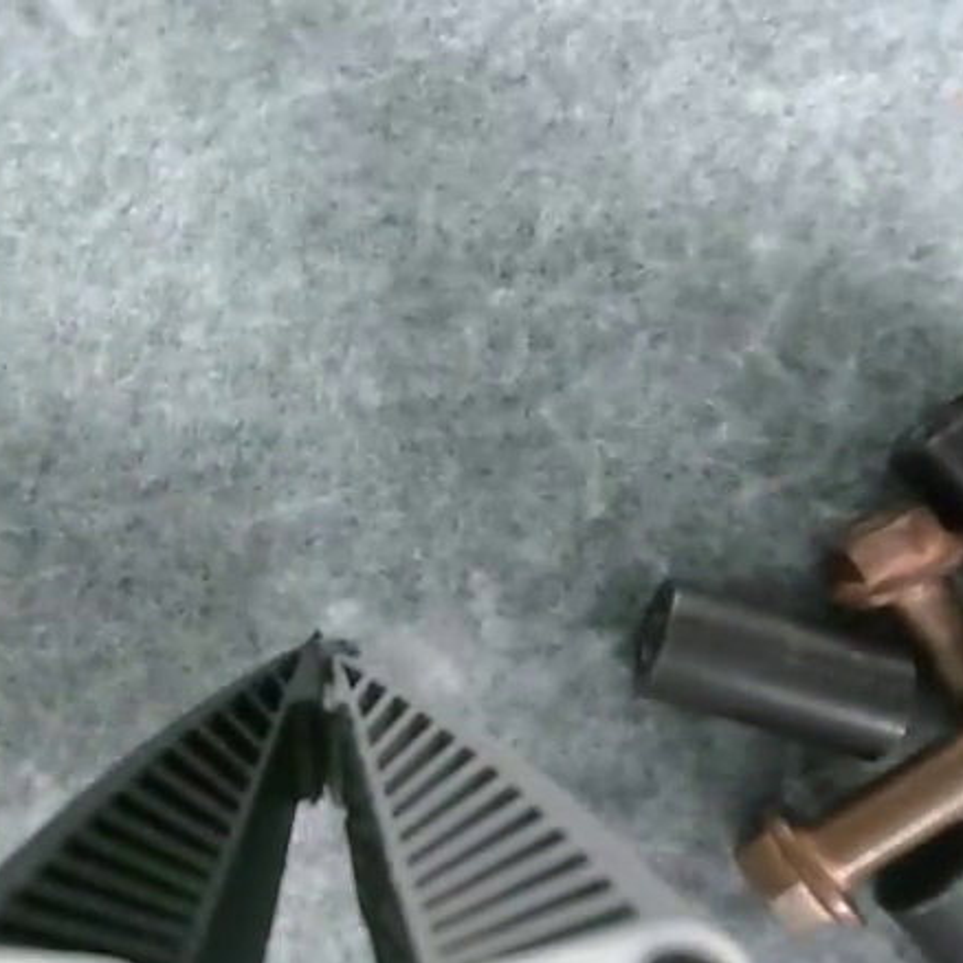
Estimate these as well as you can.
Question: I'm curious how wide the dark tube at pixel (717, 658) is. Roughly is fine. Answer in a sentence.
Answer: From the image, the width of the dark tube at pixel (717, 658) is estimated at 15 millimeters.

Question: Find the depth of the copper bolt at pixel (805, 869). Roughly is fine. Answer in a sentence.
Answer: The copper bolt at pixel (805, 869) is at a depth of 136 millimeters.

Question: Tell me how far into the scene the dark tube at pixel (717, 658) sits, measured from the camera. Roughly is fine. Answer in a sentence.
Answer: The dark tube at pixel (717, 658) lies at roughly 141 millimeters from the camera.

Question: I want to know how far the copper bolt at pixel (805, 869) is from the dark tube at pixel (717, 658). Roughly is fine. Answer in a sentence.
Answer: As the crow flies, the copper bolt at pixel (805, 869) to the dark tube at pixel (717, 658) is 30 millimeters.

